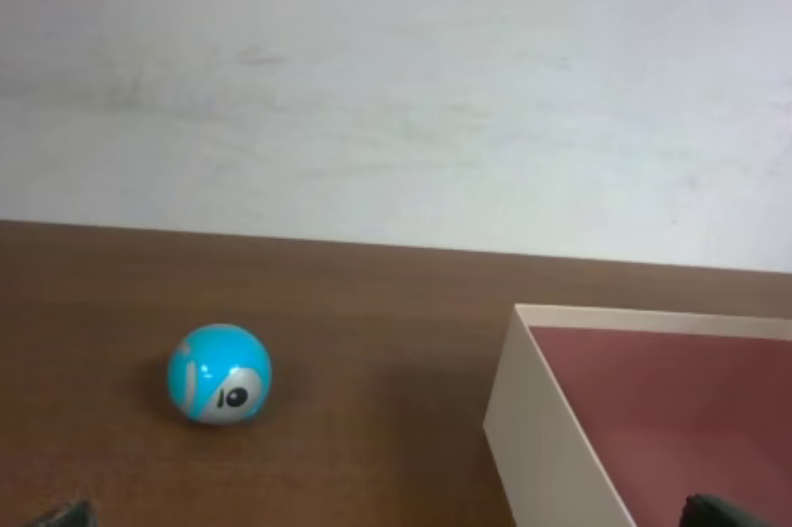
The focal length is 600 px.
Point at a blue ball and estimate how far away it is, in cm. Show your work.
Pixel: (219, 363)
Edges: (169, 374), (271, 374)
Size in pixels = 271 - 169 = 102 px
Real size ≈ 5.6 cm
Distance = focal length × real size / size in pixels = 600 × 5.6 / 102 = 32.9 cm
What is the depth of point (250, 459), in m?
0.34
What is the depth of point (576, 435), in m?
0.26
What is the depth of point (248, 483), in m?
0.33
